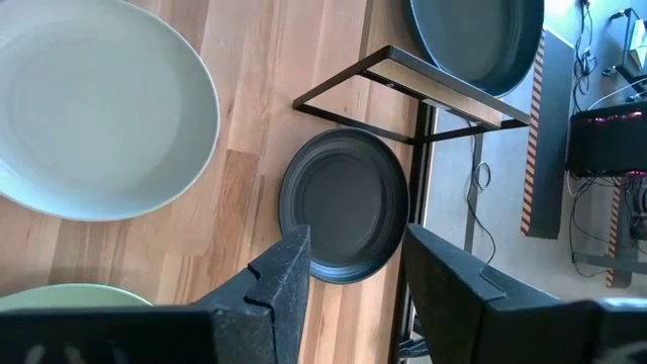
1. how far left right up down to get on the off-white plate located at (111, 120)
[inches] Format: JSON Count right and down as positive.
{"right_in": -8.5, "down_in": -0.1}
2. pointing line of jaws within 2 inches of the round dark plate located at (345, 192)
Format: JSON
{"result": false}
